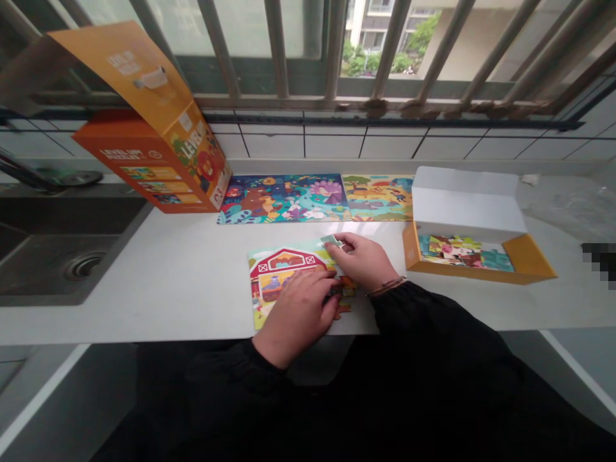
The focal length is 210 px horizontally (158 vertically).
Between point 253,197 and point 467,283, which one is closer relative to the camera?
point 467,283

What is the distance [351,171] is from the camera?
59.6cm

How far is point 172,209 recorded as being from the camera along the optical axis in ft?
1.591

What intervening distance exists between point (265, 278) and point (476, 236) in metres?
0.437

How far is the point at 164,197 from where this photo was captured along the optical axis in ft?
1.454

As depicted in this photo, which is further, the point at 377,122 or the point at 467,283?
the point at 377,122

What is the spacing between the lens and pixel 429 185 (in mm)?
430

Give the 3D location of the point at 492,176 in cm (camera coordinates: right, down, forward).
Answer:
(39.5, -15.6, 42.2)

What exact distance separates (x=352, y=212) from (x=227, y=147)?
389 millimetres

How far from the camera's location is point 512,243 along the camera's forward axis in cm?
40.0

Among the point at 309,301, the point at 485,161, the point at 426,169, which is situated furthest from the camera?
the point at 485,161

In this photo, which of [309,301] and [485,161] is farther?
[485,161]

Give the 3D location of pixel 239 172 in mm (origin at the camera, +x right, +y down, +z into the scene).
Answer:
(-195, -224, 601)

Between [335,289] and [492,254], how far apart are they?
0.346 metres

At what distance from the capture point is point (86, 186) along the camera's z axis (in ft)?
1.914

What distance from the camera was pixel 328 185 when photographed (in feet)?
1.876

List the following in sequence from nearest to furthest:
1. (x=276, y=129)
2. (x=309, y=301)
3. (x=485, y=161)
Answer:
(x=309, y=301) → (x=276, y=129) → (x=485, y=161)

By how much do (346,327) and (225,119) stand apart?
23.88 inches

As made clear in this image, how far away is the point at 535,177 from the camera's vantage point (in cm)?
57.0

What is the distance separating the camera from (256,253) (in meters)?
0.418

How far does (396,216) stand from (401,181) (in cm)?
17.7

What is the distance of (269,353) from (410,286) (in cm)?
21.6

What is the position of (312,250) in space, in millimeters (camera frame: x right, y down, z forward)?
(10, 52, 412)
